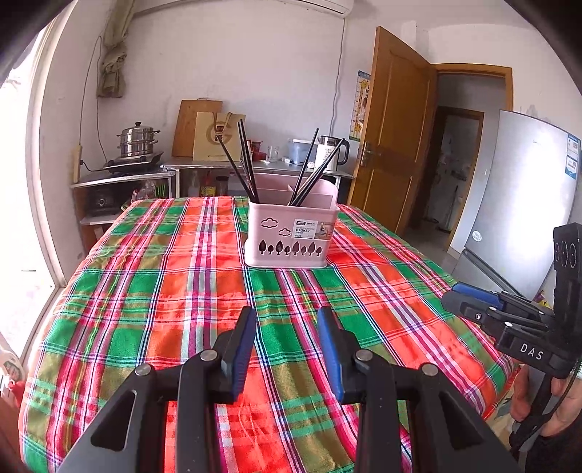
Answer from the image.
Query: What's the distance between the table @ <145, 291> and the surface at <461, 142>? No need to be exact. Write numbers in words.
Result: four thousand forty-four millimetres
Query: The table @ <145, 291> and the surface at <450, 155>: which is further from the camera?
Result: the surface at <450, 155>
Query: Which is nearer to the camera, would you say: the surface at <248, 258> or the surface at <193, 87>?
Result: the surface at <248, 258>
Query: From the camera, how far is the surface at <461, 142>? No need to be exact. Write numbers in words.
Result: two thousand three hundred ninety-one millimetres
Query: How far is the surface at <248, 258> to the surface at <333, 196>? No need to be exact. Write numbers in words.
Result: one hundred eighty-four millimetres
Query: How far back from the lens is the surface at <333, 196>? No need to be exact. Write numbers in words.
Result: three hundred eighty-two millimetres
